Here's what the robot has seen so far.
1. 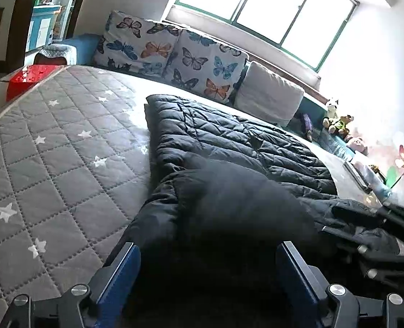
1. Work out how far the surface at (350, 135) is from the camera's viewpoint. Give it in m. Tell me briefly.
I'd say 2.0m.
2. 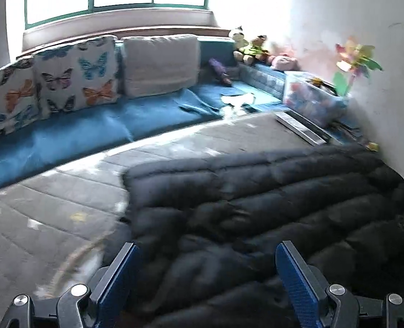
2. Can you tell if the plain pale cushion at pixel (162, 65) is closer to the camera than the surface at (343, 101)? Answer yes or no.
no
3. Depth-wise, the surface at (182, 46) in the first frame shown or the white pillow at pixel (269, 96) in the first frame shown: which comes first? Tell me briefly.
Going with the surface at (182, 46) in the first frame shown.
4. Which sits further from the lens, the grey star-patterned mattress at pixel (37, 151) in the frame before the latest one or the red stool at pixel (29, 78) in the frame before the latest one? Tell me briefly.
It's the red stool.
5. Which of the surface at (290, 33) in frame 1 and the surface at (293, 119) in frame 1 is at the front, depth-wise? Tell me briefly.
The surface at (293, 119) in frame 1, by the look of it.
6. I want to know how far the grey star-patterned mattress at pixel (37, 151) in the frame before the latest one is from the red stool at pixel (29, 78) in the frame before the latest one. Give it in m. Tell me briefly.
Looks like 0.9m.
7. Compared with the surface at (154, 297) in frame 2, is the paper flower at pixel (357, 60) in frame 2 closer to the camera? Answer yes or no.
no
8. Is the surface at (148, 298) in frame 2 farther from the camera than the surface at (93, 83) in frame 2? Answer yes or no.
no
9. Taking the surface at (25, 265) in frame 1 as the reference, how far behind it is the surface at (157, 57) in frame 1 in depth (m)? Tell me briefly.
About 1.5m further away.
